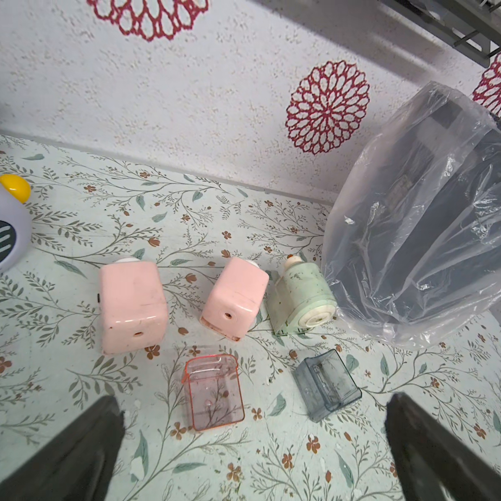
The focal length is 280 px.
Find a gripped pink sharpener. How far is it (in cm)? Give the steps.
Position in the image: (237, 294)
Edge pixels: (214, 286), (259, 309)
Span in pixels = sqrt((259 - 214)^2 + (309 - 286)^2) = 51 px
Real span: about 5.2 cm
Depth = focal length * real span / span in pixels = 280 * 5.2 / 51 = 28.5 cm
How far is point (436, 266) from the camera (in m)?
0.316
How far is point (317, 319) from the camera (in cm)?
33.8
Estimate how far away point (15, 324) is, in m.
0.268
